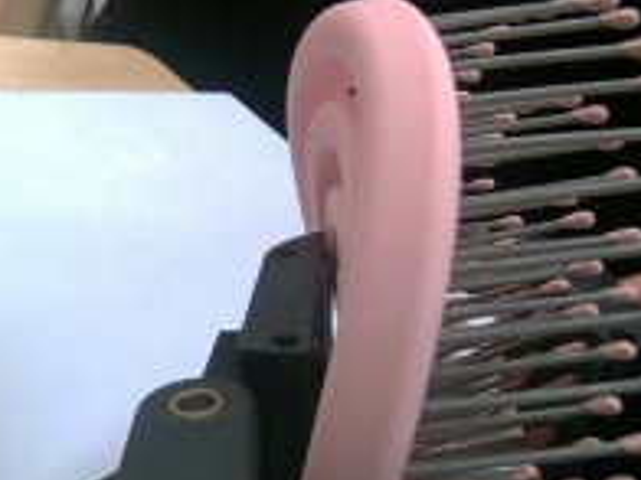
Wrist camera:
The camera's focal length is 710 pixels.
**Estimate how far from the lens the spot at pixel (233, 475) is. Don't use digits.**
Sixty-two millimetres.

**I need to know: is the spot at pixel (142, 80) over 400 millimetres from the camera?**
Yes.

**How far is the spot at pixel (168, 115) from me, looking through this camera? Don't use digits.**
Five hundred eleven millimetres.

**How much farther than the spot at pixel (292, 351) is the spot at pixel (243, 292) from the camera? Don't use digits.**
Three hundred seven millimetres.

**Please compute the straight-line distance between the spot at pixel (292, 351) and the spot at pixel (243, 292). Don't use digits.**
Three hundred ten millimetres.

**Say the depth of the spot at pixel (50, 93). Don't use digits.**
Four hundred fifty-nine millimetres.

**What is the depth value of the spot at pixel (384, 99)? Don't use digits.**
Seventy millimetres.

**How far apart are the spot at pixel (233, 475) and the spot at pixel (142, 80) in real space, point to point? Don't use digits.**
Five hundred fifty-eight millimetres.

